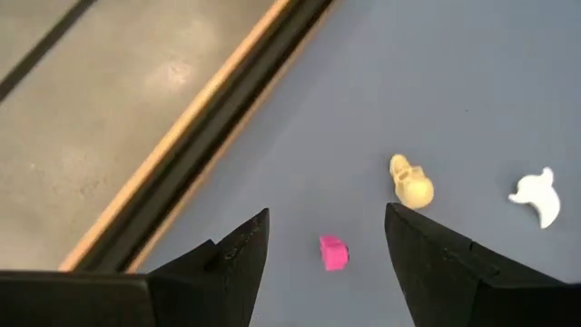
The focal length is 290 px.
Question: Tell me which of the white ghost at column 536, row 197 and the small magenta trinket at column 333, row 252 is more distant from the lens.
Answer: the white ghost

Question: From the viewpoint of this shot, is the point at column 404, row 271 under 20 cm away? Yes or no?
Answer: yes

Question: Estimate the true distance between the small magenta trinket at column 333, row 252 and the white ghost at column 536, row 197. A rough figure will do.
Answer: 13 cm

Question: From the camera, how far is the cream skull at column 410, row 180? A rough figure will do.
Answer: 17 cm

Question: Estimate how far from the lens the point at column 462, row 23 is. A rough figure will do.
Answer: 21 cm

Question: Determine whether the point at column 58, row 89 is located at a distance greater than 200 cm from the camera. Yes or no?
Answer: no

